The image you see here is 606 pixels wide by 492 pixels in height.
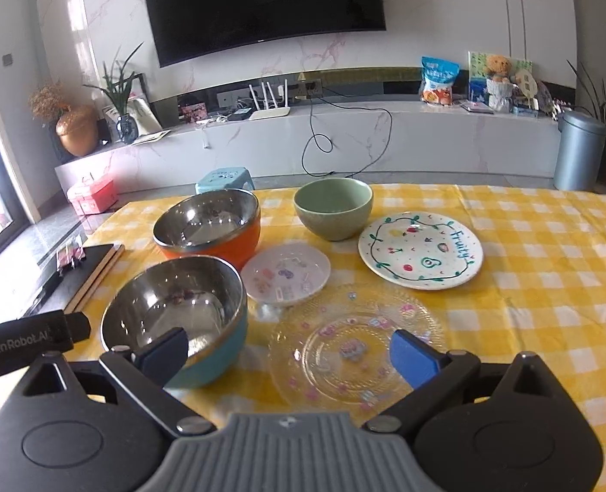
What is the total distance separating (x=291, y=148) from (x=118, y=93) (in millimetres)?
1063

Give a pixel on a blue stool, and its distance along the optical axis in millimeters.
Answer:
(224, 180), 1238 millimeters

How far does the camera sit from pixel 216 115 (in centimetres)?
158.5

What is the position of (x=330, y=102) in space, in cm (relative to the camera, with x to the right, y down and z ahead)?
(13.6, -69.2, 145.3)

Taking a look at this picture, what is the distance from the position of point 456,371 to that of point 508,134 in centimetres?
155.2

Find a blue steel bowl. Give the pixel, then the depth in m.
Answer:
[174, 309], 0.258 m

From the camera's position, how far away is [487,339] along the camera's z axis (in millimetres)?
240

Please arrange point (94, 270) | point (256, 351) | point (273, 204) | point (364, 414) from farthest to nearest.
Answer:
1. point (273, 204)
2. point (94, 270)
3. point (256, 351)
4. point (364, 414)

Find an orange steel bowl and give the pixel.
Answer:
(209,227)

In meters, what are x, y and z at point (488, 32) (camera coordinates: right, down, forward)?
(0.915, -1.046, 1.129)

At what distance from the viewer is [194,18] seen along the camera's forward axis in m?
1.237

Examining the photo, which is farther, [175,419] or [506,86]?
[506,86]

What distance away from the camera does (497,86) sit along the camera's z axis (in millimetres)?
1184

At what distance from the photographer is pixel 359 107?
4.459 ft

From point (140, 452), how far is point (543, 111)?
6.012 ft

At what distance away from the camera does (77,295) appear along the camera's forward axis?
32.6 centimetres

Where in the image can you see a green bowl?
[333, 208]

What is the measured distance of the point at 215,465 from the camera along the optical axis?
0.043 metres

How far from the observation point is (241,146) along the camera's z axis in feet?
4.818

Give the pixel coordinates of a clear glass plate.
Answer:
[355,343]

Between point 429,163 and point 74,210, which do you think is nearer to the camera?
point 429,163

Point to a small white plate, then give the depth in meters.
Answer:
[286,272], 0.343 meters

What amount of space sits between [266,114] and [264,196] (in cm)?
107.7
